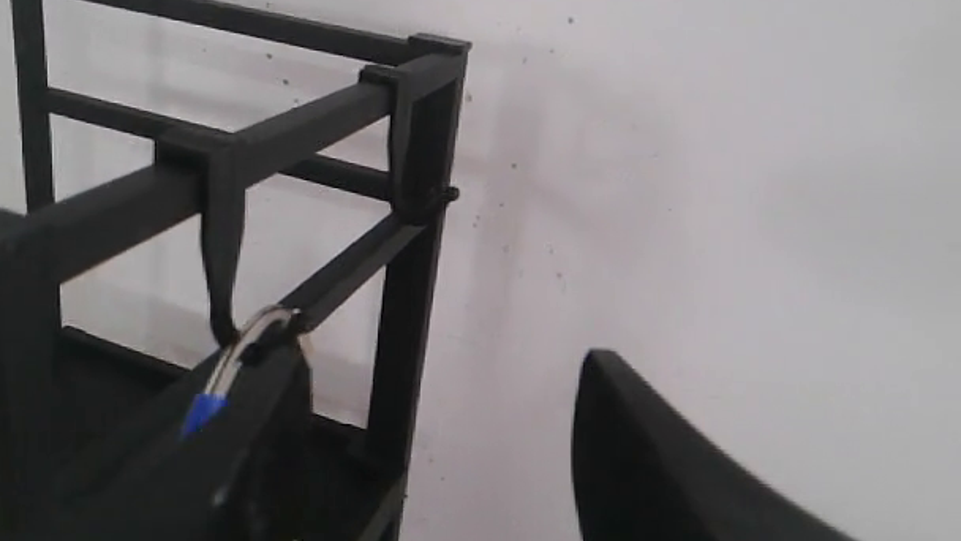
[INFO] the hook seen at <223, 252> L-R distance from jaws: Left: 1.9 inches
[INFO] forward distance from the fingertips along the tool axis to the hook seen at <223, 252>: 2.1 inches
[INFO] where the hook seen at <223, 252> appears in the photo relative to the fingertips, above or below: Above
